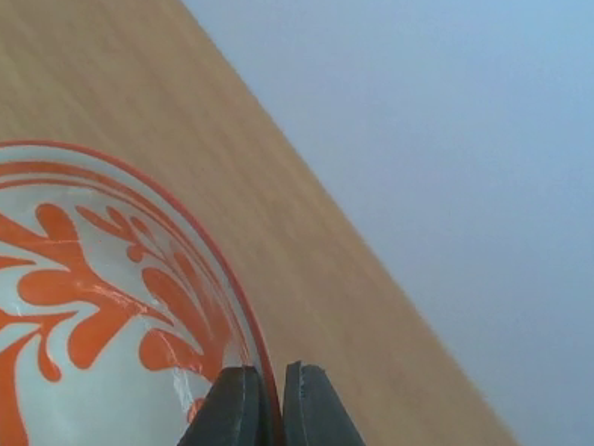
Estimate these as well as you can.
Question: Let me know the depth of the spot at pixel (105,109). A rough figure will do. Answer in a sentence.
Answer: The distance from the camera to the spot at pixel (105,109) is 0.42 metres.

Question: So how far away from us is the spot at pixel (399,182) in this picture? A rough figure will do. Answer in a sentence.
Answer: The depth of the spot at pixel (399,182) is 0.53 metres.

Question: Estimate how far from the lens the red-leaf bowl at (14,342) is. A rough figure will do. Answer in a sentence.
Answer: In this image, the depth of the red-leaf bowl at (14,342) is roughly 0.14 metres.

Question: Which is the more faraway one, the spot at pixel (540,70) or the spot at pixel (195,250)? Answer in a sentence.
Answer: Comparing the spot at pixel (195,250) and the spot at pixel (540,70), the more distant object is the spot at pixel (540,70).

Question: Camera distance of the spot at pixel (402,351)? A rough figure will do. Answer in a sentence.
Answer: The spot at pixel (402,351) sits 0.57 metres from the camera.

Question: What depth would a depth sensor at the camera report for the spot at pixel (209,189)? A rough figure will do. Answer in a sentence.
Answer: From where the picture was taken, the spot at pixel (209,189) is about 0.46 metres away.

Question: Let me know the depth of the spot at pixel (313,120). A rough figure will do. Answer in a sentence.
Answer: Seen from the camera, the spot at pixel (313,120) lies at a depth of 0.53 metres.

